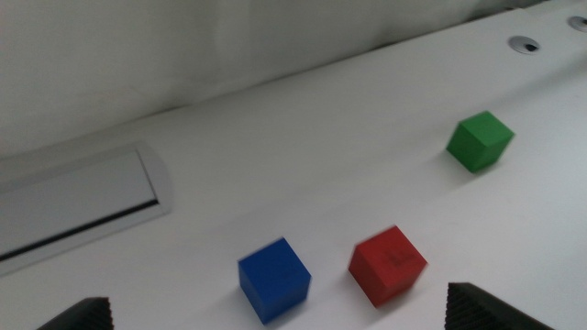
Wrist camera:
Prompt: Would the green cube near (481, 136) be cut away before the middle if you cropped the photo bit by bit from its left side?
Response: no

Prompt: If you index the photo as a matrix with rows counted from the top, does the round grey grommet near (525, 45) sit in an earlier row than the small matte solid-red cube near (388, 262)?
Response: yes

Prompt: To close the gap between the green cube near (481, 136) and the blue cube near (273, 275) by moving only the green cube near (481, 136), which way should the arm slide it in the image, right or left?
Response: left

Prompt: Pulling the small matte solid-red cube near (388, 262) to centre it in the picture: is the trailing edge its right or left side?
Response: right

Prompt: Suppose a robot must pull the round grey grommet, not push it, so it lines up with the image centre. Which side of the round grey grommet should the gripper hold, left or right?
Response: left

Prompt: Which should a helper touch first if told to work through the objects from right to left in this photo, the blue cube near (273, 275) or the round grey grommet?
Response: the round grey grommet

